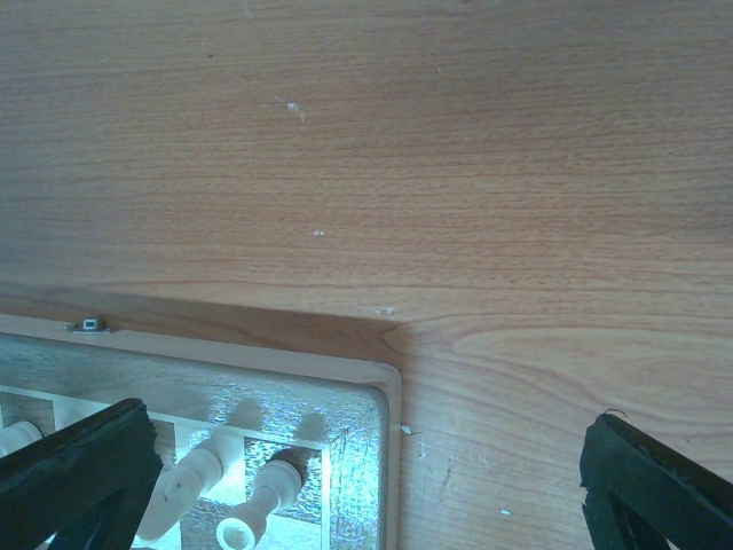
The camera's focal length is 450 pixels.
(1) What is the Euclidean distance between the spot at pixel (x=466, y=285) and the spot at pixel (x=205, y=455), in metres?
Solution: 0.116 metres
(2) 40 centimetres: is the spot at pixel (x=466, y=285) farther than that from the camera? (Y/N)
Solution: N
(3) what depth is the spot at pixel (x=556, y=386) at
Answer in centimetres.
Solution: 15.6 centimetres
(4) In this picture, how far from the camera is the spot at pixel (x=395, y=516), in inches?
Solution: 6.8 inches
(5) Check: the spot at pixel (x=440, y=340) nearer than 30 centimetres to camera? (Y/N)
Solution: Y
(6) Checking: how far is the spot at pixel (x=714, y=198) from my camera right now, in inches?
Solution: 5.3 inches
